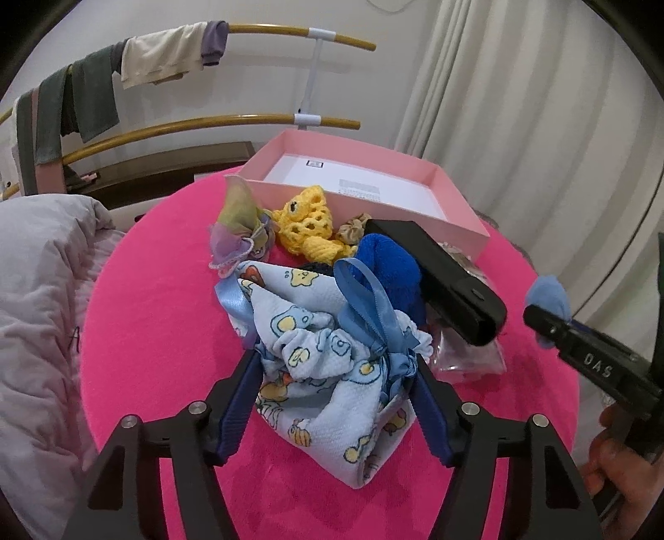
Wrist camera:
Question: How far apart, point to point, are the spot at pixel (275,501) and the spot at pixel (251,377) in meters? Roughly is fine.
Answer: 0.10

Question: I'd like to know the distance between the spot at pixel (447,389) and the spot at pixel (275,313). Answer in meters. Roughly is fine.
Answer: 0.08

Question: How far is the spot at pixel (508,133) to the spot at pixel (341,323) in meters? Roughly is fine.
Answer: 1.45

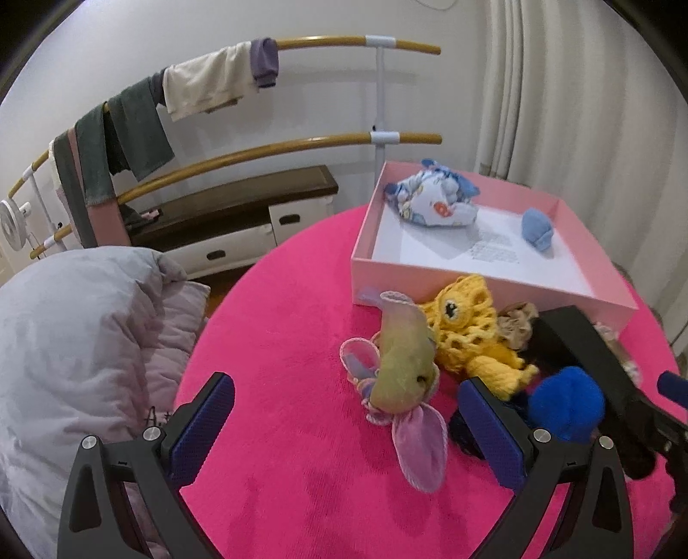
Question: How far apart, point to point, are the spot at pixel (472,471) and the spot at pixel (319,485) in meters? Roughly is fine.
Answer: 0.12

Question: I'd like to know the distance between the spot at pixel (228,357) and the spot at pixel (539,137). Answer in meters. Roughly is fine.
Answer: 1.77

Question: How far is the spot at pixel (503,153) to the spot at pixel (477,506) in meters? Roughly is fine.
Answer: 1.59

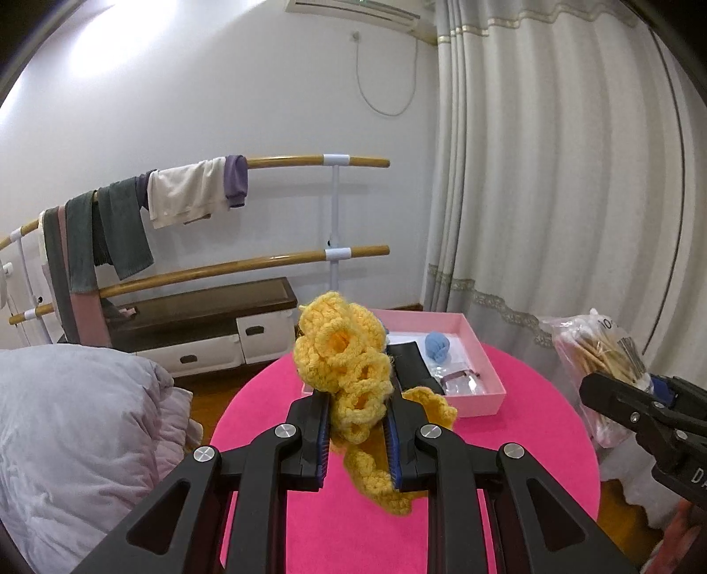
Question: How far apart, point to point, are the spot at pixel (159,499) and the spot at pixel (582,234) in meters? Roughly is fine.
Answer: 1.38

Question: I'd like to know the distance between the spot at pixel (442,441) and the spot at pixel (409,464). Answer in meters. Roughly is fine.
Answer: 0.01

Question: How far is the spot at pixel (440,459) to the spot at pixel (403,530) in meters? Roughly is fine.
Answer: 0.29

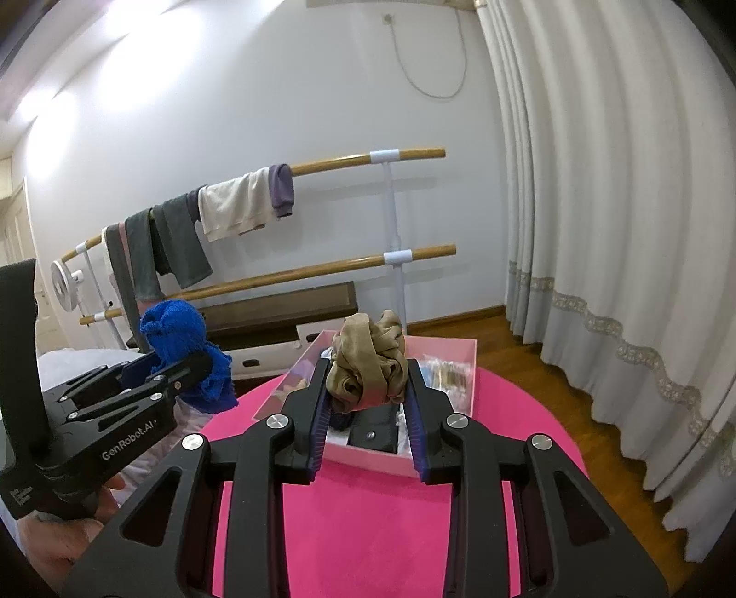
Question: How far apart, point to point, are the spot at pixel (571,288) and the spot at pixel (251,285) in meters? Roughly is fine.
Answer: 1.48

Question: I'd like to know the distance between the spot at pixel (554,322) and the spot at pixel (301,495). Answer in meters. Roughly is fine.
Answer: 1.35

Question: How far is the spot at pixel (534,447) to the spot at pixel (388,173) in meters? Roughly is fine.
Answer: 1.29

